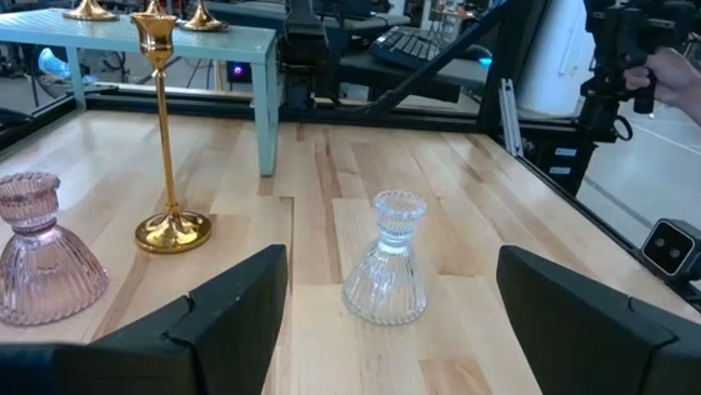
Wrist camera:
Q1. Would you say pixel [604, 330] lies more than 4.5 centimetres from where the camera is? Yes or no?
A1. Yes

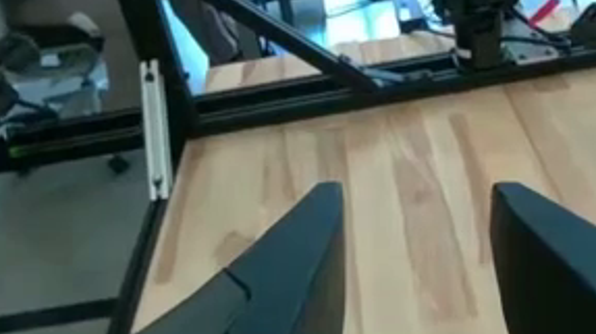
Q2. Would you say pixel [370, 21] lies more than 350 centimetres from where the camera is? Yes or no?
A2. No

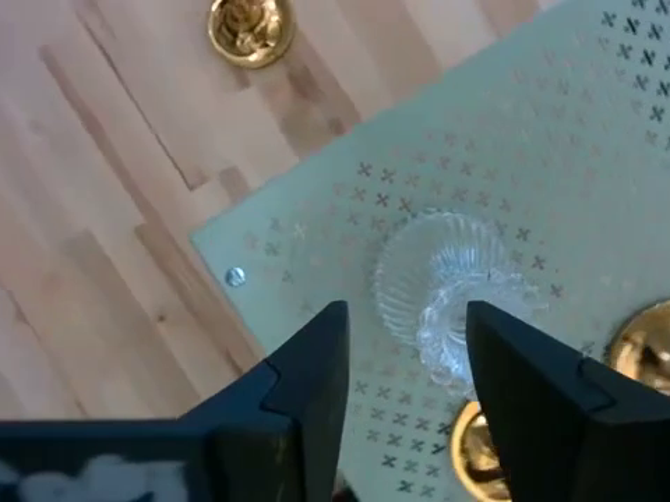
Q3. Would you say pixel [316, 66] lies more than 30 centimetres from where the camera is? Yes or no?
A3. Yes

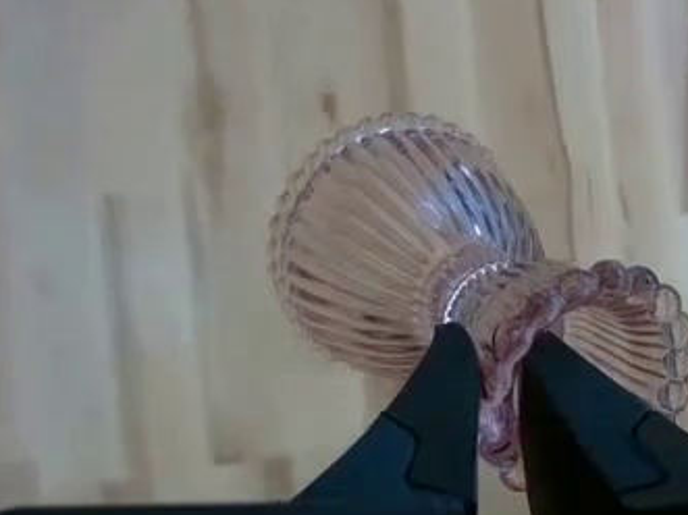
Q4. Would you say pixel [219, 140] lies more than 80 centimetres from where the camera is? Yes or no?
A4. No

